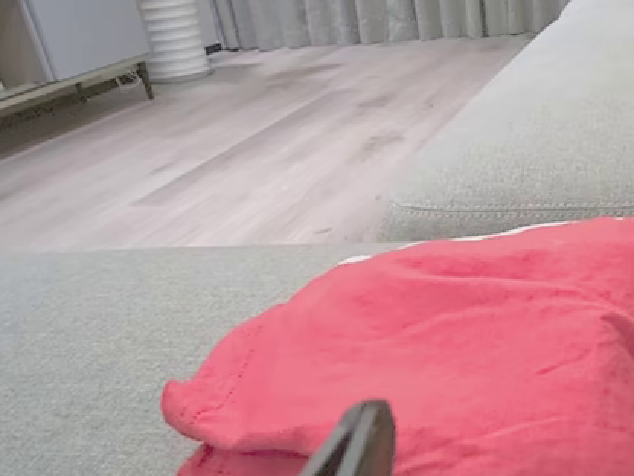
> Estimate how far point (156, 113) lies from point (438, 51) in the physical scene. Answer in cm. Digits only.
121.6
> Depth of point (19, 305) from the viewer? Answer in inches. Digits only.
18.5
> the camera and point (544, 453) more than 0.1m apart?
Yep.
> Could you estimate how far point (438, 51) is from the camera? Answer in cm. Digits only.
344.0
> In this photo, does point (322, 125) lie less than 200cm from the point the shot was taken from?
Nope.
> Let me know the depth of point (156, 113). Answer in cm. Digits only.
302.1
